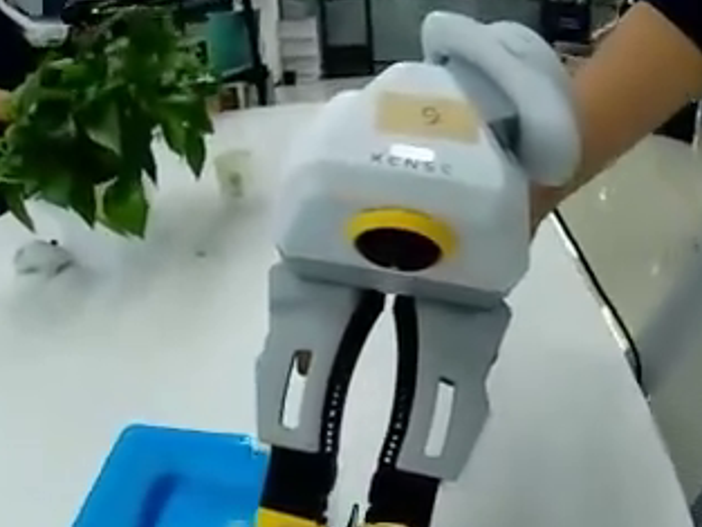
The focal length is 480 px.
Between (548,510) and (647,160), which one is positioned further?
(647,160)

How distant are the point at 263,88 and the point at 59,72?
1363 mm

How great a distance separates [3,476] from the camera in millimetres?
290

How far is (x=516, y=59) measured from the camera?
0.115m

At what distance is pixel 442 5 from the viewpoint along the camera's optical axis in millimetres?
5501

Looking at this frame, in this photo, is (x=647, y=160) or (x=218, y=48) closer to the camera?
(x=218, y=48)

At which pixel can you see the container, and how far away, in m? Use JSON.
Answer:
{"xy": [133, 525], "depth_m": 0.254}

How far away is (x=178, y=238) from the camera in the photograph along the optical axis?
0.675m

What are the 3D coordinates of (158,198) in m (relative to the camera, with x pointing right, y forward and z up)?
(-0.367, 0.852, 0.131)

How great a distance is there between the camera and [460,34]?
122mm

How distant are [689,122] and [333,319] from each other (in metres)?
5.686

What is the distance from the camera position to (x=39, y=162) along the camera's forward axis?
453 millimetres

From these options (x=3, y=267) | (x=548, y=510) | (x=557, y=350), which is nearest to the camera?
(x=548, y=510)

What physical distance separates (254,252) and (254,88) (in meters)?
1.410

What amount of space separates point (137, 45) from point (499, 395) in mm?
567

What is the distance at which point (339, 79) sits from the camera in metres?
6.058

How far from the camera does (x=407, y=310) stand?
16.2cm

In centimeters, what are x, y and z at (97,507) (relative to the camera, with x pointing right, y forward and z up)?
(-15.3, 22.7, -14.3)
